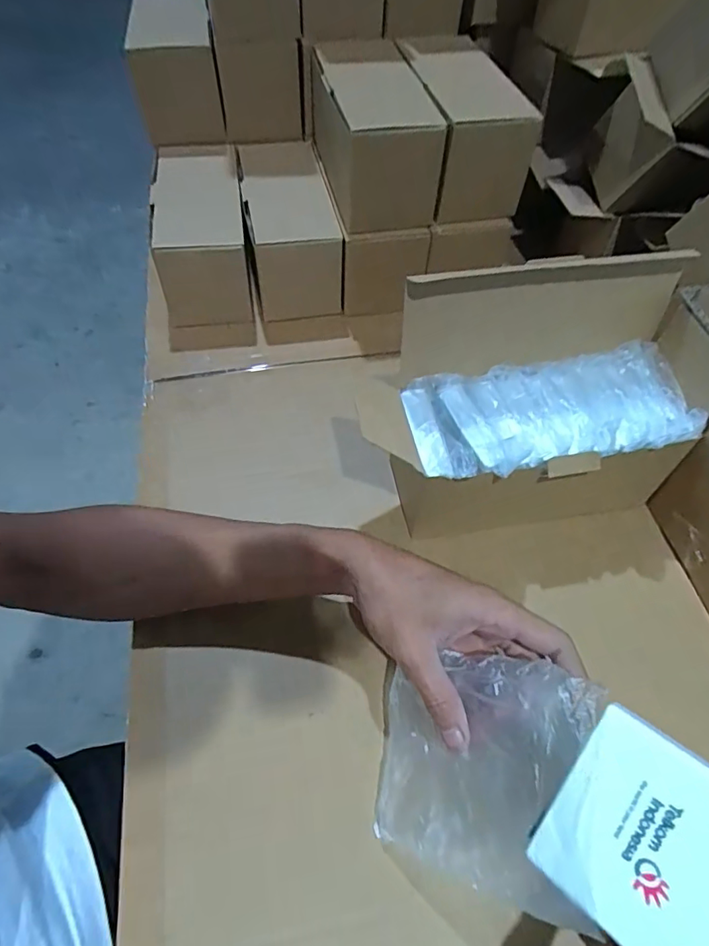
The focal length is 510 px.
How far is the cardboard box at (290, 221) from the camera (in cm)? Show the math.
Edges: (280, 143), (309, 319)
Actual size ≈ 21.7 cm
Size in the image = √((309 - 280)² + (319 - 143)²) = 178 px
Distance = focal length · actual size / size in the image = 510 · 21.7 / 178 = 62.2 cm
